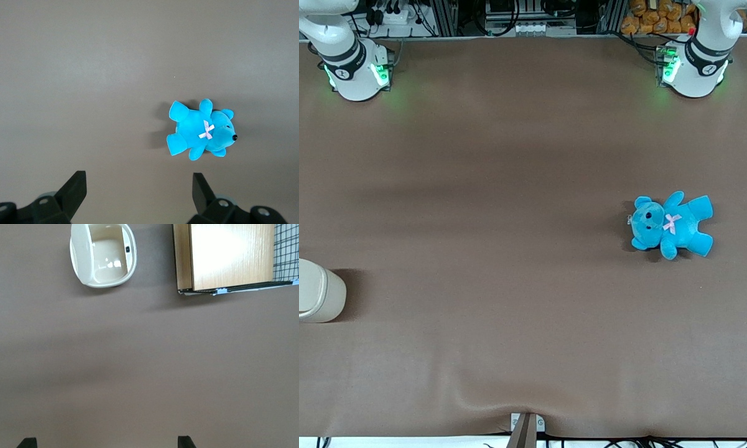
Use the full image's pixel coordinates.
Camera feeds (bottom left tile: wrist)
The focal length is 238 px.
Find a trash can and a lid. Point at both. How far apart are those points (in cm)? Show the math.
Trash can: at (104, 251), depth ≈ 59.4 cm
Lid: at (79, 248), depth ≈ 44.7 cm
Difference in the image plane ≈ 6.7 cm
Depth difference = 59.4 − 44.7 = 14.7 cm
Distance = √(difference in the image plane² + depth difference²) = √(6.7² + 14.7²) = 16.2 cm
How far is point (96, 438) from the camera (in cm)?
73.6
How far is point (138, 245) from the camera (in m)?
0.60
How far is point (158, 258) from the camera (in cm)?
60.4
